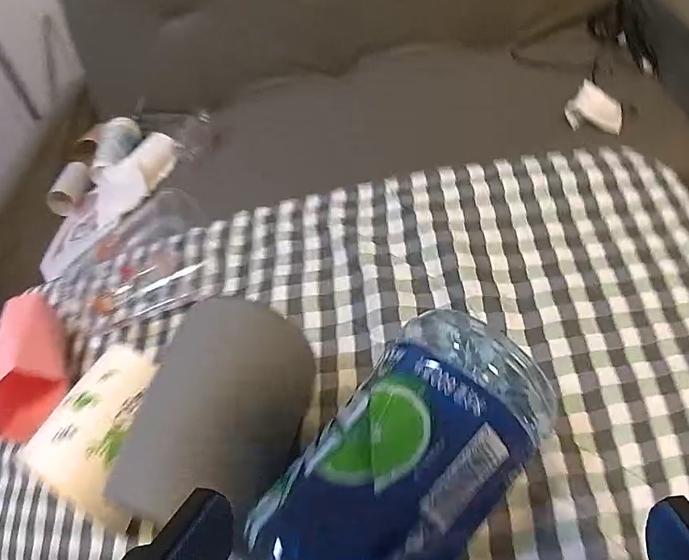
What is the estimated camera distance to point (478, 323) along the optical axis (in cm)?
17.6

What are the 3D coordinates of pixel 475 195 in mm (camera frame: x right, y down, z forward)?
(79, -54, 299)

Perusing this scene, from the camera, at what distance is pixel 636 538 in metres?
0.15

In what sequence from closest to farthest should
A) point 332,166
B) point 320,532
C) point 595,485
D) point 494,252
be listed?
point 320,532
point 595,485
point 494,252
point 332,166

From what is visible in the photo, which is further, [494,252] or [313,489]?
[494,252]

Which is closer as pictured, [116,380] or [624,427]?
[624,427]

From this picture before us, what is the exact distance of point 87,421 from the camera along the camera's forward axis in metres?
0.20

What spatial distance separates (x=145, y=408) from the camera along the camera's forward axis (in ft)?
0.61

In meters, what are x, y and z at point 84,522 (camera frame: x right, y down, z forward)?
(-0.157, 0.128, 0.234)

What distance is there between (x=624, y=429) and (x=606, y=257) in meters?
0.10

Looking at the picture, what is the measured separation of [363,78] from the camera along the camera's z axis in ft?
2.96

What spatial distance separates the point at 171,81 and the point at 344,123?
463 mm

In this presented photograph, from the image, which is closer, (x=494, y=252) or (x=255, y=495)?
(x=255, y=495)

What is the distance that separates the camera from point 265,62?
95.7 cm

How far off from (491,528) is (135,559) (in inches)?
5.90

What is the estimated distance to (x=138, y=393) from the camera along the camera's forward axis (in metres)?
0.22

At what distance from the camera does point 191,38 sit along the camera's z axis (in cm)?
93.1

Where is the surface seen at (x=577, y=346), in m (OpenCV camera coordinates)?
(0.110, 0.030, 0.217)

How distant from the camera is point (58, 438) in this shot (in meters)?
0.20

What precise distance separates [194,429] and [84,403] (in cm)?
7.8

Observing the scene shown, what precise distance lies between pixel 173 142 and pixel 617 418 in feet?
2.93

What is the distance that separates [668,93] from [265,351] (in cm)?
81.2

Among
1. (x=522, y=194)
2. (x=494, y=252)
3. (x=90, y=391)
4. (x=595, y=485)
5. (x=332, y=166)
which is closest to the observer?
(x=595, y=485)
